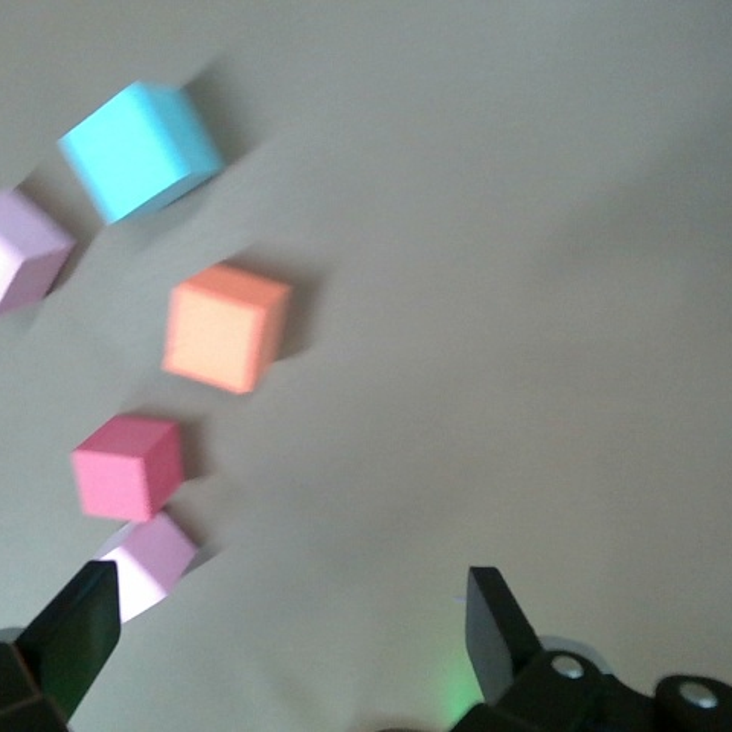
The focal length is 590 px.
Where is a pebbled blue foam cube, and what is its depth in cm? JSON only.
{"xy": [141, 151], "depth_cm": 35.4}
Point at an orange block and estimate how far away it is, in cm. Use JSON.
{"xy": [226, 321], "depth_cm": 38.5}
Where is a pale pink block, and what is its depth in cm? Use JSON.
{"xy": [151, 552], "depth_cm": 50.6}
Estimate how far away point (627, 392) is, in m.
0.404
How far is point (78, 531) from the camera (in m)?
0.572
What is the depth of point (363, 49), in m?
0.362
